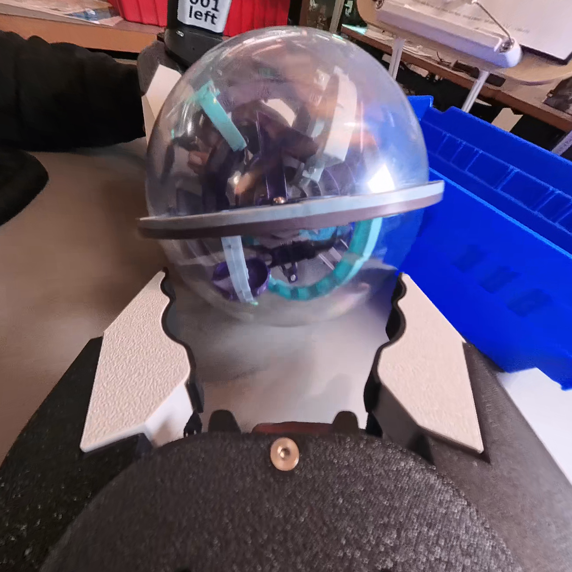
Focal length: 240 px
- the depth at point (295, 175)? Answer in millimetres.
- approx. 95 mm
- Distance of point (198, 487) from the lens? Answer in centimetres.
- approx. 4.5 cm
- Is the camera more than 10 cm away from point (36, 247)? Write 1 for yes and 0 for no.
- 1
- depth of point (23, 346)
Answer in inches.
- approx. 5.9 in
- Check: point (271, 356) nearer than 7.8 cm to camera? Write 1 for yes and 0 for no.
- 0
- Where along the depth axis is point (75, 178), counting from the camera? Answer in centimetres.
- approx. 25.1 cm
